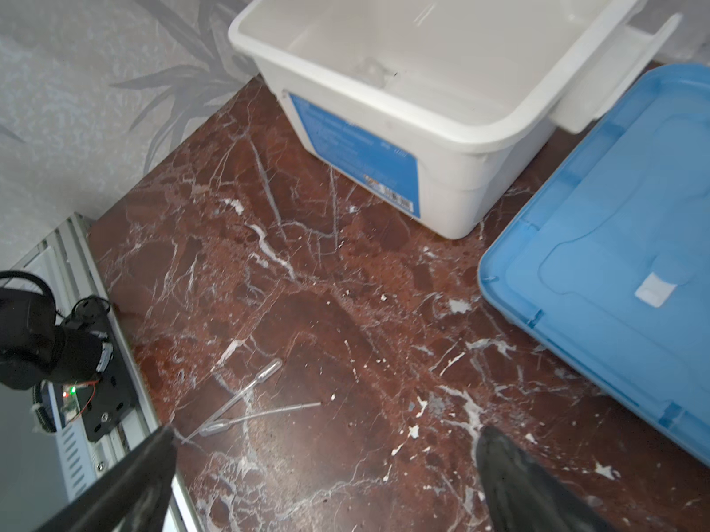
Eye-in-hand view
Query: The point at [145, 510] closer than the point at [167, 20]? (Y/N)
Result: Y.
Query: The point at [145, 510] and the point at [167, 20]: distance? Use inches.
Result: distance from the point at [145, 510] to the point at [167, 20] is roughly 26.2 in
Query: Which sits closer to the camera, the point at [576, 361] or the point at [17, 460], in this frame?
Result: Out of the point at [576, 361] and the point at [17, 460], closest to the camera is the point at [576, 361].
